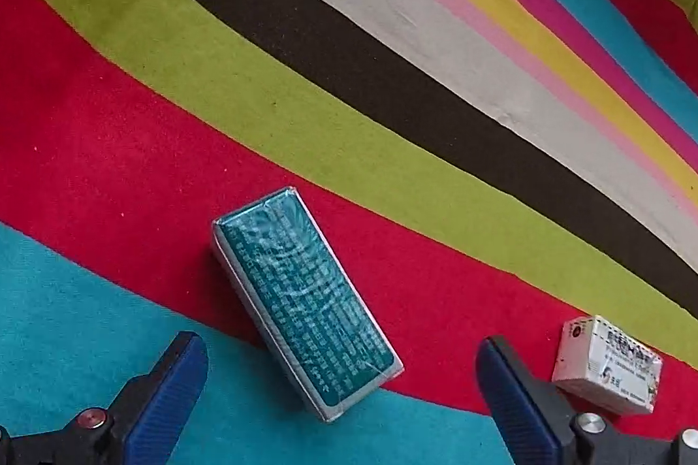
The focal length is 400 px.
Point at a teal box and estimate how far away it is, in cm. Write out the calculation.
Position in the image: (306, 302)
Edge pixels: (244, 207), (362, 399)
Span in pixels = √((362 - 244)² + (399 - 207)²) = 225 px
Real span ≈ 7.0 cm
Distance from the camera = focal length · real span / span in pixels = 400 · 7.0 / 225 = 12.4 cm
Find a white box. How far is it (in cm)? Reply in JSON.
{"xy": [606, 364], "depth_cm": 15.1}
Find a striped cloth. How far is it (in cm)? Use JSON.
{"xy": [21, 142], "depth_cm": 9.8}
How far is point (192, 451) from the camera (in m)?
0.12
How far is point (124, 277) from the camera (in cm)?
11.7
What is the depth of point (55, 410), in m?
0.09
